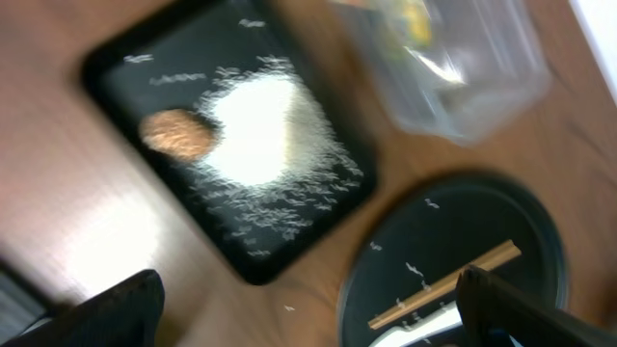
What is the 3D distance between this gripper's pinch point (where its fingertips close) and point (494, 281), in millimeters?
51

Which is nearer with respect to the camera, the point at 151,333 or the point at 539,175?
the point at 151,333

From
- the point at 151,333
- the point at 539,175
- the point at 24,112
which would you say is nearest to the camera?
the point at 151,333

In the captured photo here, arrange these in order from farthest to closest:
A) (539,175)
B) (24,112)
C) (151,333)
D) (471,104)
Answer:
(539,175)
(471,104)
(24,112)
(151,333)

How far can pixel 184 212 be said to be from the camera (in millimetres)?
335

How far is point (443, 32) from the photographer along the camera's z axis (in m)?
0.39

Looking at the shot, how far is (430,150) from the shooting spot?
40.7 cm

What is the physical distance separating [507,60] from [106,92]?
41.7 cm

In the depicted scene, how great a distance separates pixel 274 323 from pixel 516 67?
15.58 inches

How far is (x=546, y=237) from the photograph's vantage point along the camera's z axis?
17.97 inches

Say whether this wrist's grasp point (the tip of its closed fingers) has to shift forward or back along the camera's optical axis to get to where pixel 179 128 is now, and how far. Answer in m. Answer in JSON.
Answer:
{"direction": "forward", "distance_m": 0.207}

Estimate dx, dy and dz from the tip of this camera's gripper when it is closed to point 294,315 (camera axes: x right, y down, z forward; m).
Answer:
(-0.018, 0.138, 0.282)

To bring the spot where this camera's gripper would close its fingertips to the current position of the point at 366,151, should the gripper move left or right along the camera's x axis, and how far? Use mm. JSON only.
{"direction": "right", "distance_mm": 70}

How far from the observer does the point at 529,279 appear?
466 mm

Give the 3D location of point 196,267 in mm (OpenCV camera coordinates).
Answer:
(-126, 103, 343)

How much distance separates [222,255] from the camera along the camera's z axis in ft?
1.14

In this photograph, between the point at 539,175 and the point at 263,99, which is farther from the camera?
the point at 539,175

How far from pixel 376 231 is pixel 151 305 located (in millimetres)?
334

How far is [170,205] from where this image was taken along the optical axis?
33.1cm

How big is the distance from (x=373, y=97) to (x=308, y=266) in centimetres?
21.8

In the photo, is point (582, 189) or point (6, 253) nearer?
point (6, 253)

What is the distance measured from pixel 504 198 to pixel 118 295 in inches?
19.14

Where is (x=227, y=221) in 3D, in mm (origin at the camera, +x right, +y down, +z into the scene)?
(-92, 52, 344)

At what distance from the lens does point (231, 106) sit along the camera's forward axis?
1.094ft

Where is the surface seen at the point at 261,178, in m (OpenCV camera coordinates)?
(-0.054, 0.005, 0.349)

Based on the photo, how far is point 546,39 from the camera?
0.44 meters

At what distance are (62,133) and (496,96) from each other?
0.45 meters
